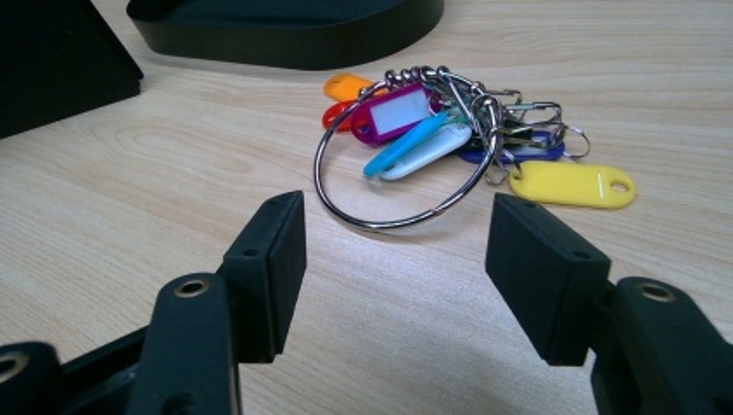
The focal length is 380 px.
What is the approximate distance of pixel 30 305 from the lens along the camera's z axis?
171 mm

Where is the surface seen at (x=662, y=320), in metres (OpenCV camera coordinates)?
(0.046, 0.018, 0.058)

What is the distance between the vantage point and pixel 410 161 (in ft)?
0.57

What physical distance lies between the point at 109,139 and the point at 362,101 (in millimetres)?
181

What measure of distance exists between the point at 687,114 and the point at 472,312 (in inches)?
5.60

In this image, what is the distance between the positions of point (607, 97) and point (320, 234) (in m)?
0.16

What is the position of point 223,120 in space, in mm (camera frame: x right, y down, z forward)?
(-91, -56, 241)

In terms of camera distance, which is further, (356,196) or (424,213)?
(356,196)

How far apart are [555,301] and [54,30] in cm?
32.5

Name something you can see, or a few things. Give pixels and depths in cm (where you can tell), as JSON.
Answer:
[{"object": "tray wall", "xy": [294, 44], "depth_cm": 24.8}, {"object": "key ring", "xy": [415, 130]}]

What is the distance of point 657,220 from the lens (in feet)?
0.46

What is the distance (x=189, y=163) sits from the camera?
218mm

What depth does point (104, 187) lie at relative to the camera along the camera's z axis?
219mm

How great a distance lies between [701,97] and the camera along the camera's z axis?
0.18 metres

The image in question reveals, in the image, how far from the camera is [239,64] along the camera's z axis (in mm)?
285

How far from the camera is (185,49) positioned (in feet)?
1.00

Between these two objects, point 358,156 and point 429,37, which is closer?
point 358,156

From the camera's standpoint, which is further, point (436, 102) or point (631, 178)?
point (436, 102)
